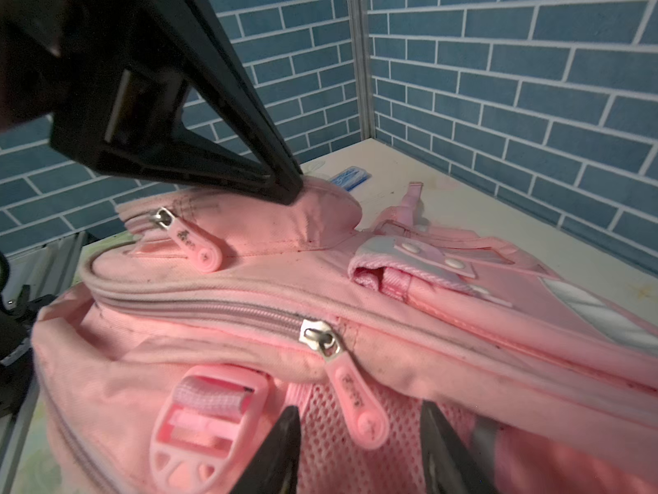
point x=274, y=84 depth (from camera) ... 69.1 cm
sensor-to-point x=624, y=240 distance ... 35.1 cm
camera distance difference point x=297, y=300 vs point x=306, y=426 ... 2.2 cm
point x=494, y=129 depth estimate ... 47.5 cm
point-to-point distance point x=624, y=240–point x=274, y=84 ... 72.8 cm
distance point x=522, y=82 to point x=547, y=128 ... 7.6 cm
